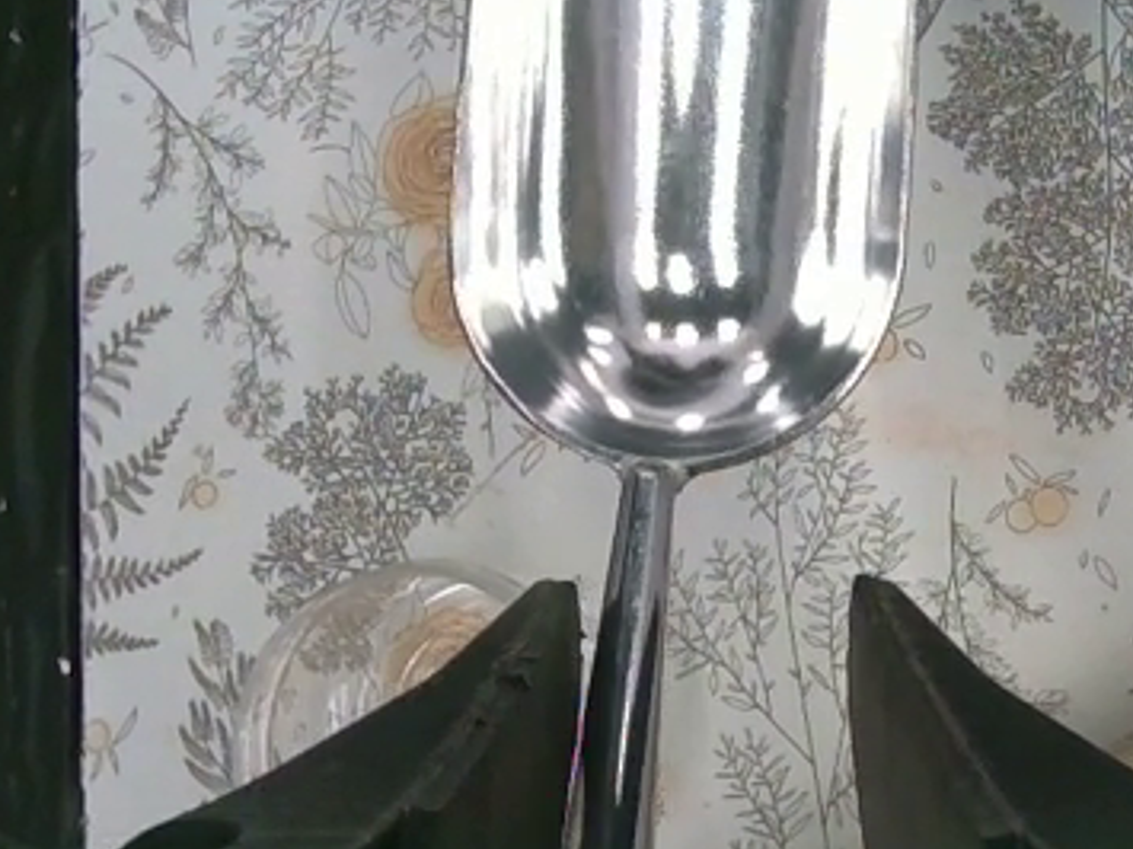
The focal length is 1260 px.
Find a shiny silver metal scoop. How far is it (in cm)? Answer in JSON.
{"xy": [684, 68], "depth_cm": 15.5}
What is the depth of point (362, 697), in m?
0.34
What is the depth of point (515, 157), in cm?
15.5
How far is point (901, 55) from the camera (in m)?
0.16
